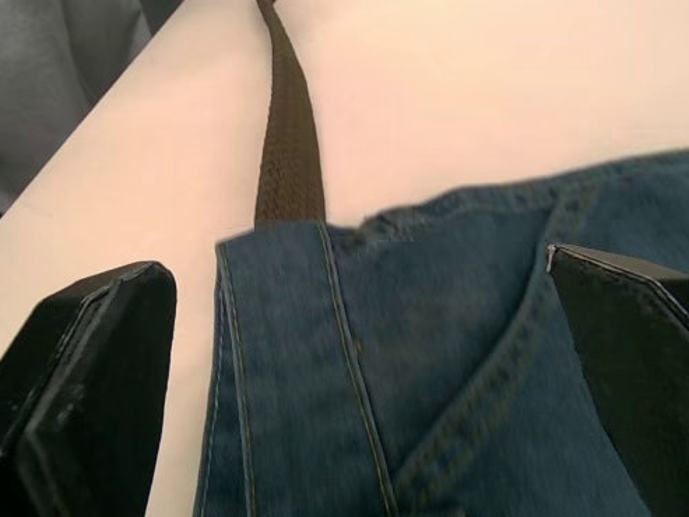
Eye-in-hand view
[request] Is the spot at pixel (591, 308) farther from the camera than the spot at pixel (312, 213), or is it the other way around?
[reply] spot at pixel (312, 213)
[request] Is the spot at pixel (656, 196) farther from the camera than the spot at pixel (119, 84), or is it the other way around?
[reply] spot at pixel (119, 84)
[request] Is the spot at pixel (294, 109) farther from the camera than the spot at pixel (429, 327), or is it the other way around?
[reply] spot at pixel (294, 109)
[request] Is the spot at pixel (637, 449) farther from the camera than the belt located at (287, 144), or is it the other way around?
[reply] belt located at (287, 144)
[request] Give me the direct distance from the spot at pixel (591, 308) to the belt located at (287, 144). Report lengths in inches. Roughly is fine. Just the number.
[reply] 7
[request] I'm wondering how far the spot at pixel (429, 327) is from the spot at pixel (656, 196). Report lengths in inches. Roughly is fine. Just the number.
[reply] 4
